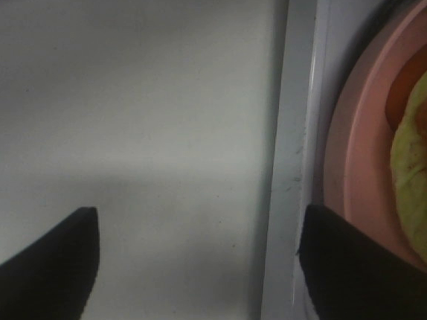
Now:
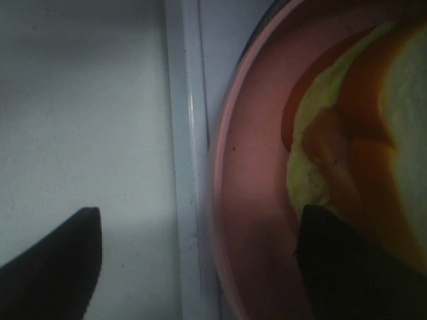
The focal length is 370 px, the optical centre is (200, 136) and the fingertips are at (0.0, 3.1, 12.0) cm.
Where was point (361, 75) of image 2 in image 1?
out of view
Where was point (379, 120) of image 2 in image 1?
out of view
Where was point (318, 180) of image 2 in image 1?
[418, 150]
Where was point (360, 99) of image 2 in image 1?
out of view
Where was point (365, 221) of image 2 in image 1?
out of view
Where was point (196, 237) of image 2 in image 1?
[298, 181]
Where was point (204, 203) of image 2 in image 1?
[310, 153]
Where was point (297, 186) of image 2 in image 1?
[399, 153]
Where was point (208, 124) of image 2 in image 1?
[323, 83]
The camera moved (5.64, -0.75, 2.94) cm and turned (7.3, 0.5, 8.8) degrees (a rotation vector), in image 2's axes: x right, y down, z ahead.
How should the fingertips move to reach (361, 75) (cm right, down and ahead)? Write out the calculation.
In image 1: out of view, so can't triangulate
Depth ≈ 15.9 cm
Right of the camera = (x - centre x) × depth / focal length = (361 - 200) × 15.9 / 370 = 6.9 cm
Down from the camera = (y - centre y) × depth / focal length = (75 - 136) × 15.9 / 370 = -2.6 cm
Offset = (right, down, depth) - fingertips = (6.9, -2.6, 15.9) - (0.0, 3.1, 12.0) = (6.9, -5.7, 3.9) cm
Between the fingers? no
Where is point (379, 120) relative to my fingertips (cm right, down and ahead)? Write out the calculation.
In image 1: out of view, so can't triangulate
Depth ≈ 14.8 cm
Right of the camera = (x - centre x) × depth / focal length = (379 - 200) × 14.8 / 370 = 7.2 cm
Down from the camera = (y - centre y) × depth / focal length = (120 - 136) × 14.8 / 370 = -0.6 cm
Offset = (right, down, depth) - fingertips = (7.2, -0.6, 14.8) - (0.0, 3.1, 12.0) = (7.2, -3.7, 2.8) cm
Between the fingers? no
